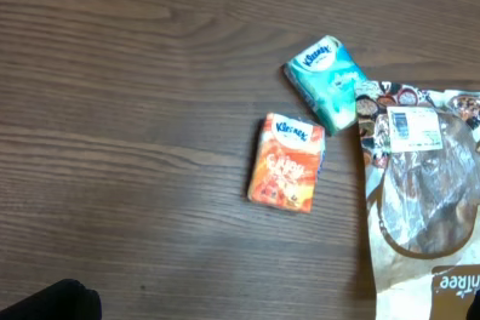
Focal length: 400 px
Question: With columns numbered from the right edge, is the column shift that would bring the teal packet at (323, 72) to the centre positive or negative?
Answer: positive

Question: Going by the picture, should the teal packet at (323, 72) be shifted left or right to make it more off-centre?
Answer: right

